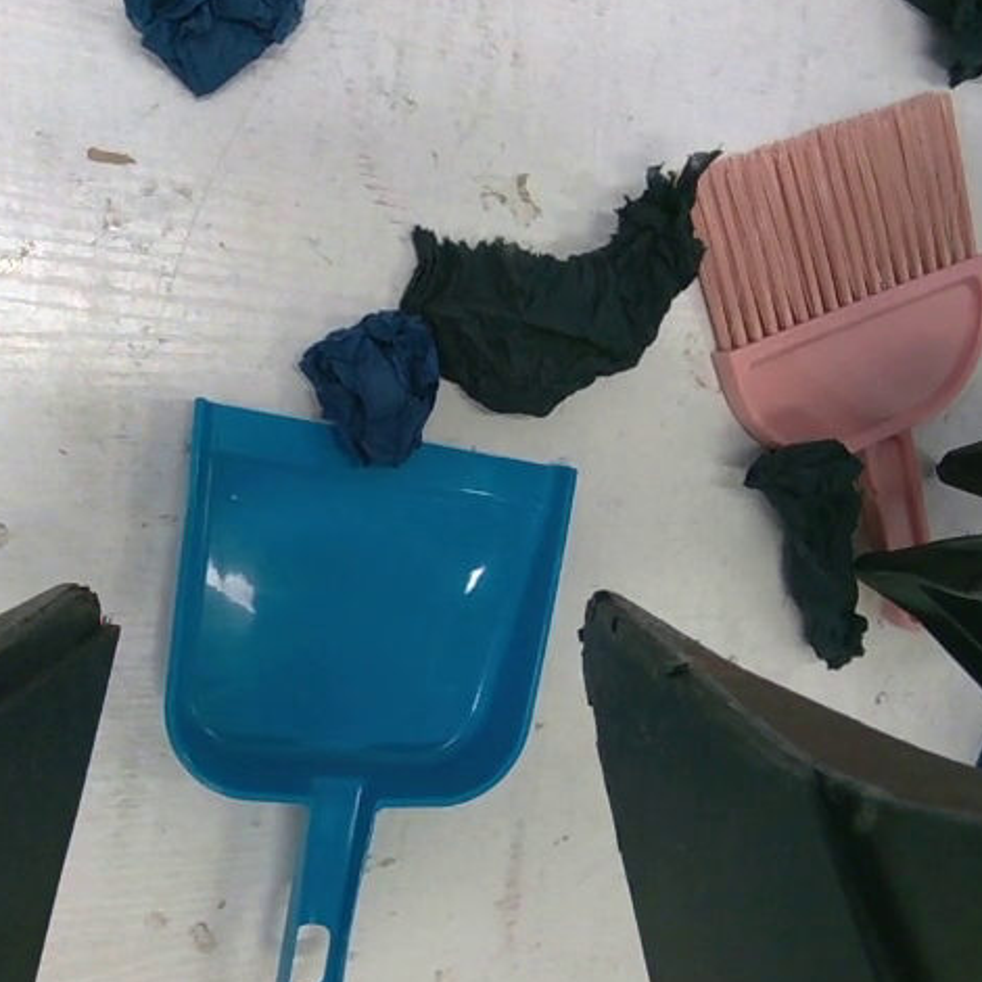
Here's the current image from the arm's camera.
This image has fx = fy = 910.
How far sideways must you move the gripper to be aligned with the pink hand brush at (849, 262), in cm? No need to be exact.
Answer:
right 18
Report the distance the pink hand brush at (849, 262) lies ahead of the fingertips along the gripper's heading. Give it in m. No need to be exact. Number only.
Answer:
0.20
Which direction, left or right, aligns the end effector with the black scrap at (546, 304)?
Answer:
right
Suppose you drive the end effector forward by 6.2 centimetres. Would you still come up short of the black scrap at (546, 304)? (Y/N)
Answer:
Y
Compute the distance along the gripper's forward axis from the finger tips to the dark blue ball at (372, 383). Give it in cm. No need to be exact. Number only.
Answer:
11
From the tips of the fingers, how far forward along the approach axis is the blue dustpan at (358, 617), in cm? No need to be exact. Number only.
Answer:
7
